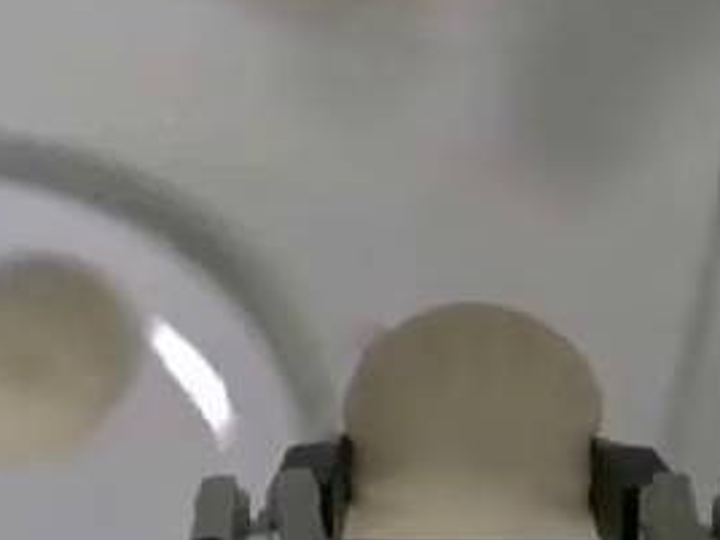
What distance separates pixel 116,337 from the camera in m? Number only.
0.406

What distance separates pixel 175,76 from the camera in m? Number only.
0.431

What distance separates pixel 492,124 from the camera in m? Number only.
0.472

